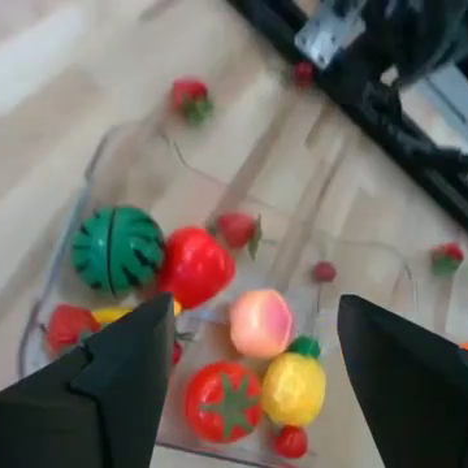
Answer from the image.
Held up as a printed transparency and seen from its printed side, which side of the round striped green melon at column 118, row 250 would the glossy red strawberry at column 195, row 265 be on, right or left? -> Right
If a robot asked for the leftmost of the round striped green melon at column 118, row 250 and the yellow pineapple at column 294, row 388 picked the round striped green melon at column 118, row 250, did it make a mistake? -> No
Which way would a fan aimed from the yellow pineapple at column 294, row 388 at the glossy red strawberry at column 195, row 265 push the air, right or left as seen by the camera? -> Left
